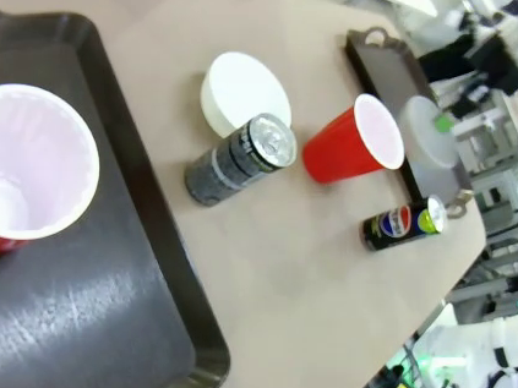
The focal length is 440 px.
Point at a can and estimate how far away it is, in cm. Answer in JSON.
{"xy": [260, 148], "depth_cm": 36.1}
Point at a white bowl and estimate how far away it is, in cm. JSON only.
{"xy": [241, 89], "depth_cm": 46.1}
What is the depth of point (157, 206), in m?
0.392
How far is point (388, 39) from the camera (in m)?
0.837
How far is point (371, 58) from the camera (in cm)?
79.5
